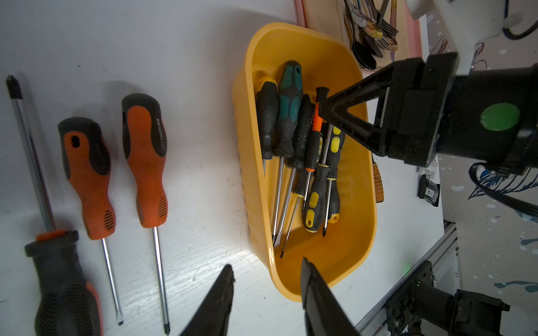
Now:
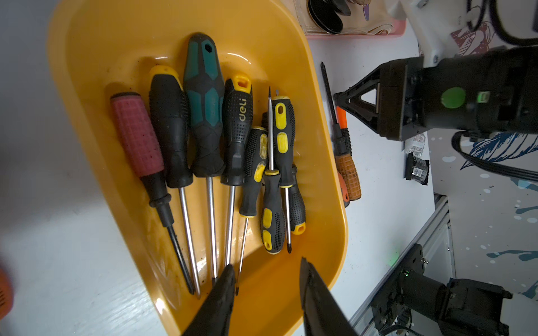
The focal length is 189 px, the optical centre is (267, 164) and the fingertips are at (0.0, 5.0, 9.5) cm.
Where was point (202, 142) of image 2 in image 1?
[283, 132]
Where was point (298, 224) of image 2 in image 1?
[333, 213]
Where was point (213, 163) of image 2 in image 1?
[289, 147]
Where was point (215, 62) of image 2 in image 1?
[300, 80]
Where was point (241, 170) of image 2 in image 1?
[303, 158]
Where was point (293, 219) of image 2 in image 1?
[330, 209]
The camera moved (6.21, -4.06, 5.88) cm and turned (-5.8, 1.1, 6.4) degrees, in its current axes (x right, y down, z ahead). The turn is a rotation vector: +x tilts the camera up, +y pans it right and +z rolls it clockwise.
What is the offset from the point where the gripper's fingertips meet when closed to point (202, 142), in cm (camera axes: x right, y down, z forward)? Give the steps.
Match in image 1: (283, 132)
Lens distortion: small
Corrected for the turn = (283, 132) rotated by (5.8, -1.1, -6.4) degrees = (275, 111)
Shift in x = 275 - 202 = 73 px
Pixels from centre = 275 - 267 = 8 px
Depth = (focal length * move right - pixels from centre * move ahead) / shift = (189 * 6.21 - 8 * 5.88) / 73 = (1173.69 - 47.04) / 73 = 1126.65 / 73 = 15.4 cm
Right of the camera = (x - centre x) * depth / focal length = (202 - 267) * 15.4 / 189 = -5.3 cm
Down from the camera = (y - centre y) * depth / focal length = (142 - 164) * 15.4 / 189 = -1.8 cm
Offset = (right, down, depth) - fingertips = (-5.3, -1.8, 15.4) - (0.0, 5.0, 9.5) = (-5.3, -6.8, 5.9) cm
Between the fingers? no
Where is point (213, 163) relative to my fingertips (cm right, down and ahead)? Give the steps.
Match in image 1: (289, 147)
Lens distortion: small
Corrected for the turn = (289, 147) rotated by (5.8, -1.1, -6.4) degrees = (283, 125)
Shift in x = 283 - 213 = 70 px
Pixels from centre = 283 - 267 = 16 px
Depth = (focal length * move right - pixels from centre * move ahead) / shift = (189 * 6.21 - 16 * 5.88) / 70 = (1173.69 - 94.08) / 70 = 1079.61 / 70 = 15.4 cm
Right of the camera = (x - centre x) * depth / focal length = (213 - 267) * 15.4 / 189 = -4.4 cm
Down from the camera = (y - centre y) * depth / focal length = (163 - 164) * 15.4 / 189 = -0.1 cm
Offset = (right, down, depth) - fingertips = (-4.4, -0.1, 15.4) - (0.0, 5.0, 9.5) = (-4.4, -5.1, 5.9) cm
Between the fingers? no
